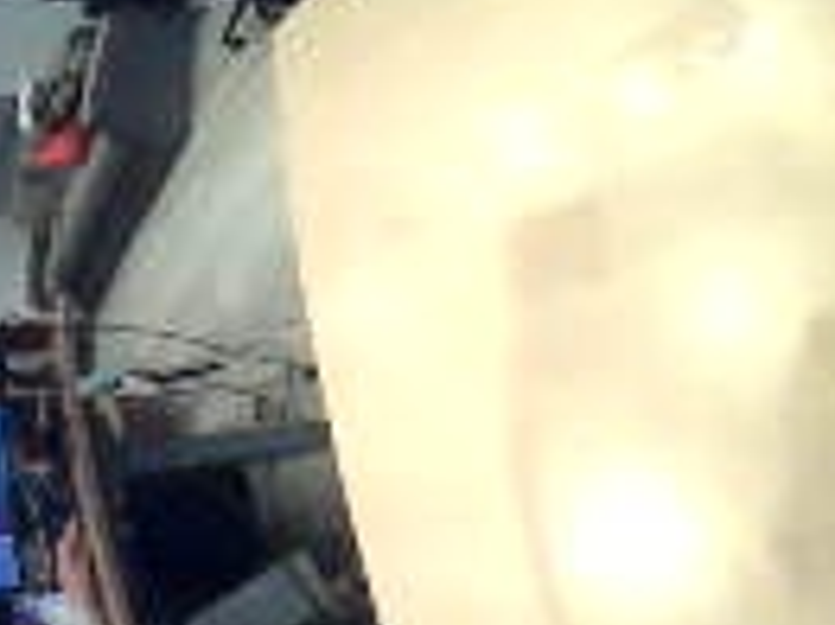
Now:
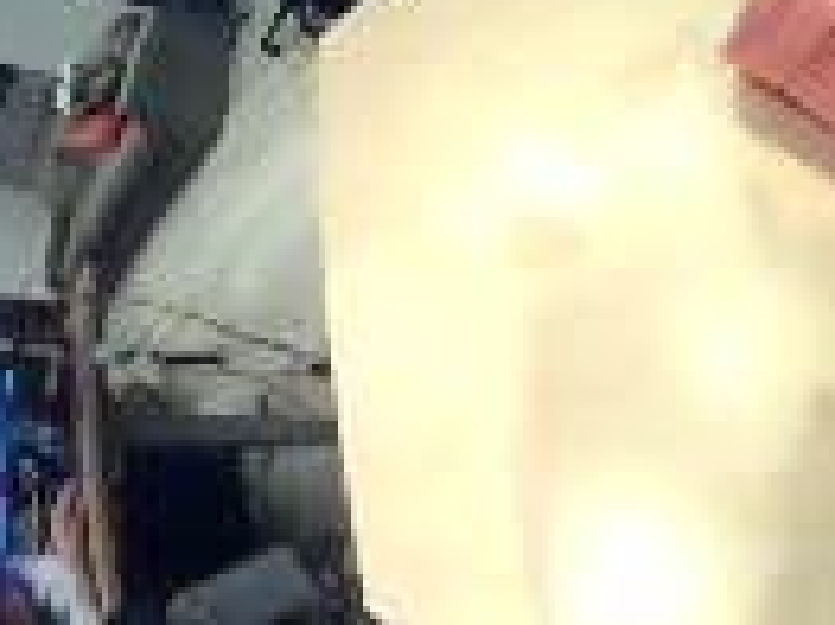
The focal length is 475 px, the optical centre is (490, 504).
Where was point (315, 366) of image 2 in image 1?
[308, 371]
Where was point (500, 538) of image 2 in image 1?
[519, 589]
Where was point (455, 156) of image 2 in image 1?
[429, 154]
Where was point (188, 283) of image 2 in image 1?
[174, 289]
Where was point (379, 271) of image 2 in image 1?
[356, 292]
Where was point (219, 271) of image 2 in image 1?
[204, 273]
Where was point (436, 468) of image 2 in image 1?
[442, 513]
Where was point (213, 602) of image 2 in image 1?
[231, 620]
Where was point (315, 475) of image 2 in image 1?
[319, 478]
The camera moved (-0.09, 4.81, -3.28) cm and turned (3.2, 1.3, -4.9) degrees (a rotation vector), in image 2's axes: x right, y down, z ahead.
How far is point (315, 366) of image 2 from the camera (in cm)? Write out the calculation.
In image 1: (308, 371)
Lens distortion: too large to triangulate
Estimated depth ≈ 150.7 cm
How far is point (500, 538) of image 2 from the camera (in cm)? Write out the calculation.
In image 1: (519, 589)
Lens distortion: small
With the camera's turn undone = (519, 589) rotated by (-3.2, -1.3, 4.9) degrees = (500, 618)
Disparity in y = 618 − 538 = 80 px
Pixels from centre = 618 − 504 = 114 px
Depth = (focal length × move down − pixels from centre × move ahead) ÷ disparity = (475 × 4.81 − 114 × (-3.28)) ÷ 80 = (2284.75 − (-373.92)) ÷ 80 = 2658.67 ÷ 80 = 33.2 cm
